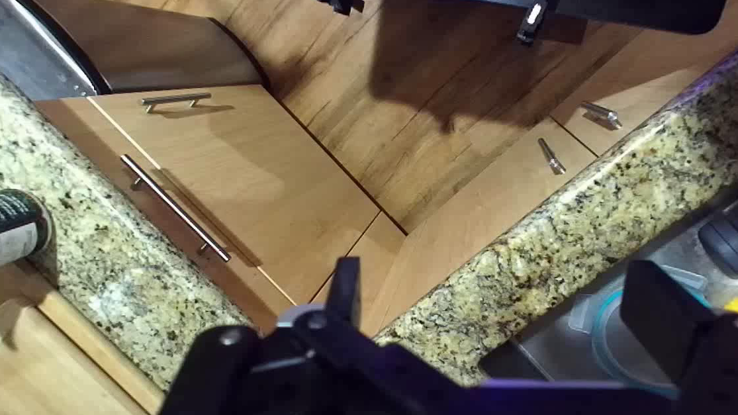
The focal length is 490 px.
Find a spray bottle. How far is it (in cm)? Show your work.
Location: (9, 231)
Endpoints: (18, 189), (18, 260)
Size in the image = 260 - 189 = 71 px
Real size ~ 8.8 cm
Distance from the camera = focal length * real size / size in the image = 490 * 8.8 / 71 = 60.7 cm
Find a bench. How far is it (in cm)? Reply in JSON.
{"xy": [136, 301], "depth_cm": 64.0}
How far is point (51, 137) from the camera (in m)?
0.59
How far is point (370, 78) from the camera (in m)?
1.36
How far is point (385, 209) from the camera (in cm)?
145.3
